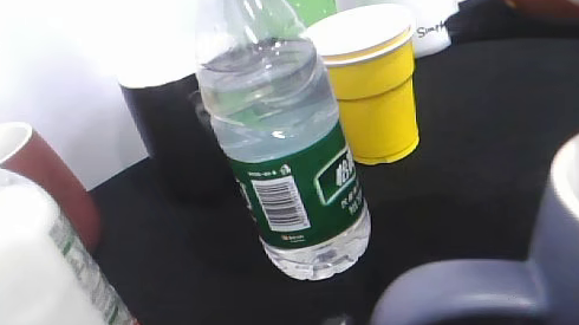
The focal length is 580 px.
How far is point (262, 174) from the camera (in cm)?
26.5
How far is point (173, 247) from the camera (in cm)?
35.4
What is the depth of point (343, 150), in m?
0.281
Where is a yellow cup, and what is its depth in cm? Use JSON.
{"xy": [371, 85], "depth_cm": 34.6}
